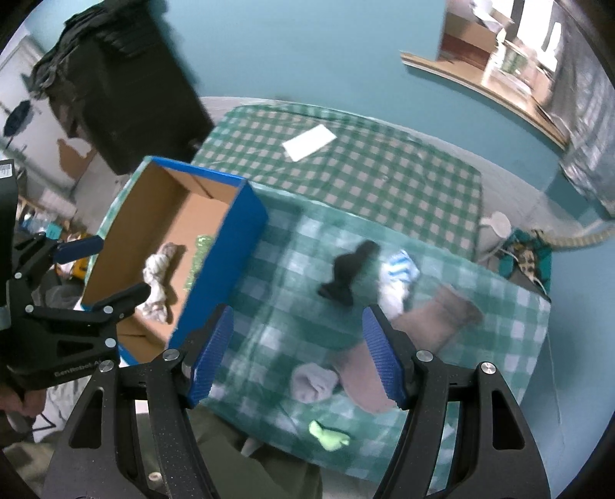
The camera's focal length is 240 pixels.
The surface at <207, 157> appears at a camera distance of 914 mm.
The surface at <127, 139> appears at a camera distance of 763 mm.
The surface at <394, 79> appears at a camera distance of 576 mm.
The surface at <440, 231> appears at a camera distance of 663 mm.
